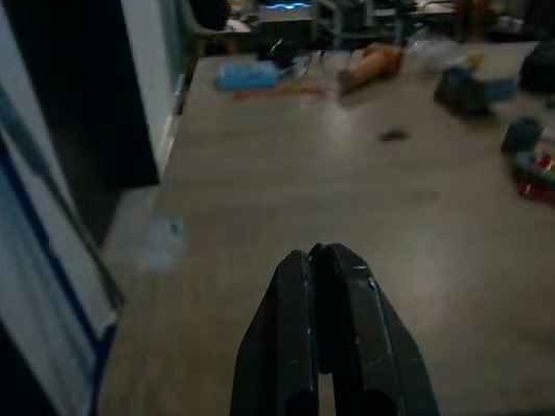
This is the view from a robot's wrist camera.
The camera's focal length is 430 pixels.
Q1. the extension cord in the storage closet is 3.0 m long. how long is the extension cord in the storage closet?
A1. 3.0 m

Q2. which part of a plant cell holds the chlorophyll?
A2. the chloroplasts

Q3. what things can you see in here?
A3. there's a dark gripper, a tan surface, a blue item, an orange-brown cylinder-like thing, some clear plastic and a few dark objects.

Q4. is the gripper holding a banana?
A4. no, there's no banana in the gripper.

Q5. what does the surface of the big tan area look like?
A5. it's a light brown, wood-like surface with faint streaks and a pale smudge on the left.

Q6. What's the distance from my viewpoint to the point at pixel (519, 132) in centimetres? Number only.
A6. 39.2

